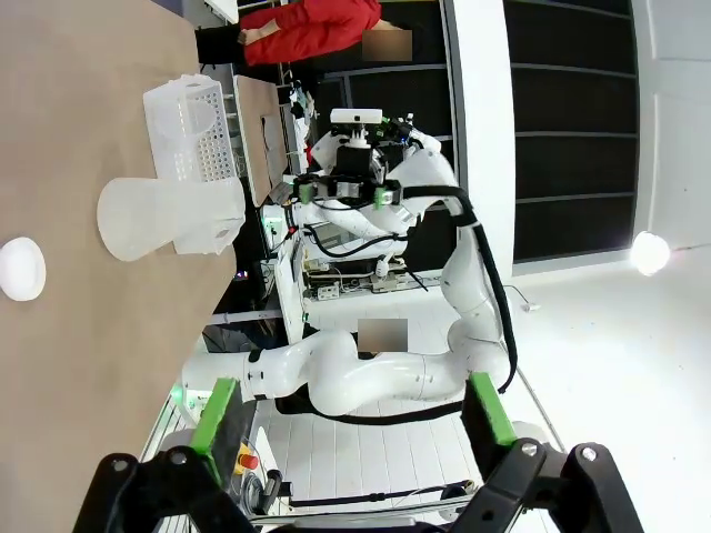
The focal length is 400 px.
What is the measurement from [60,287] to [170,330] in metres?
0.251

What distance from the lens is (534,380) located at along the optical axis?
3.289 m

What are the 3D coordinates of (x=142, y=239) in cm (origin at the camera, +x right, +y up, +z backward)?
(-24.5, 3.9, -42.3)

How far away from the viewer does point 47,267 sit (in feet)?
0.980

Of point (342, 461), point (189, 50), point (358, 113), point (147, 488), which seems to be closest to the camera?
point (147, 488)

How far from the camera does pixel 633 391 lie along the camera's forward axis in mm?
2864

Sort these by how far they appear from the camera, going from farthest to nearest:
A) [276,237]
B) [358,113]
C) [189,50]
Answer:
[276,237], [189,50], [358,113]

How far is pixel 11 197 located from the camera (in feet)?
0.819

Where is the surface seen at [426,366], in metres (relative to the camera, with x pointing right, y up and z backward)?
(0.150, -0.195, -0.813)

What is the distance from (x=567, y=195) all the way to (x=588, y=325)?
1868mm

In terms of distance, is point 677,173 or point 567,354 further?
point 677,173

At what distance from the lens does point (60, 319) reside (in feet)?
1.017

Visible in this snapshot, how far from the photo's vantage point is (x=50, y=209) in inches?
12.10

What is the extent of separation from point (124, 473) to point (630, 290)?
5.603m

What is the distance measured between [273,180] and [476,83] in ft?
10.129

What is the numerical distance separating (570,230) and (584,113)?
161.6 centimetres

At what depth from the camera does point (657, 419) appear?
2.514m

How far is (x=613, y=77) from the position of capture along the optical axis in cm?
407.7

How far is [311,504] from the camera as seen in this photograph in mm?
1365

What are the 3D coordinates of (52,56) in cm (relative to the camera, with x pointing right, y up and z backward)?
(-31.4, 22.6, -28.8)

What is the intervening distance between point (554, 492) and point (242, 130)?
174.4cm

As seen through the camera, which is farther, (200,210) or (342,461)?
(342,461)

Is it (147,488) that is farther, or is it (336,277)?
(336,277)
